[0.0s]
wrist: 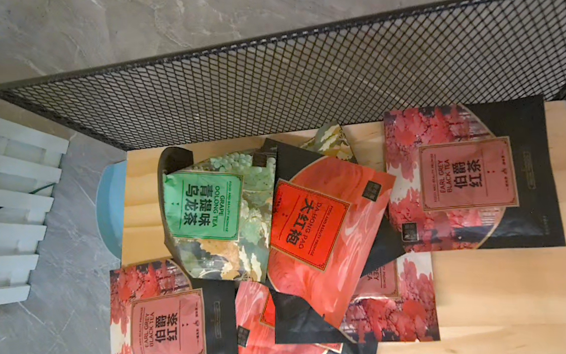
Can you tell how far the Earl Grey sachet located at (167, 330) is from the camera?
22.4 centimetres.
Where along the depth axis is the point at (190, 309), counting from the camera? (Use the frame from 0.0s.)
22.3 centimetres.
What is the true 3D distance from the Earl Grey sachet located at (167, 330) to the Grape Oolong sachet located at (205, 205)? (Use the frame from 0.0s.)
7.9 centimetres.
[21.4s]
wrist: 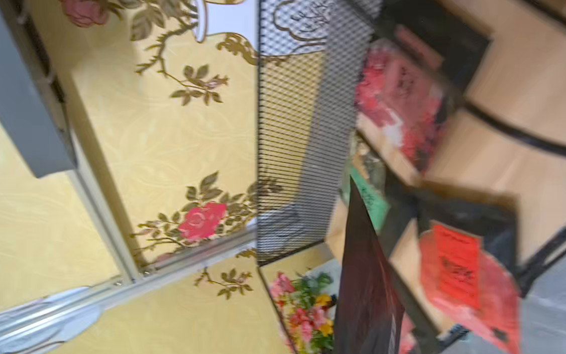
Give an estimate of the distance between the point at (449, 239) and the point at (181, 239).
70.4 centimetres.
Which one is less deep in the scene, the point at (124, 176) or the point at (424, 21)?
The point at (424, 21).
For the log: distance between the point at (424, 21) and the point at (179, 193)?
61.2 centimetres.
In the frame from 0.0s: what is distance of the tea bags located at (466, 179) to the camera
18.3 centimetres.
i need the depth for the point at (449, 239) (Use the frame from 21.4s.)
20.3 centimetres.
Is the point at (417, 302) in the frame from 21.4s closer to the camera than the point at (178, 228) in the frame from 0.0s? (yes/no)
No.
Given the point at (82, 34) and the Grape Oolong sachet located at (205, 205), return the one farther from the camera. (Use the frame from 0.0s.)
The point at (82, 34).
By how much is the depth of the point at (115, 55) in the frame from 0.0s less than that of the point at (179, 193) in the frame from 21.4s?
20.0 centimetres.
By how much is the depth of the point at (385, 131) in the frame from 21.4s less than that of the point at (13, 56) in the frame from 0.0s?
33.4 centimetres.
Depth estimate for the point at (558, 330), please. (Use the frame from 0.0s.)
15.7 centimetres.
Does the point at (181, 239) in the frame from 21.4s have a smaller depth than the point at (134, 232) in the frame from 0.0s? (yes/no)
No.
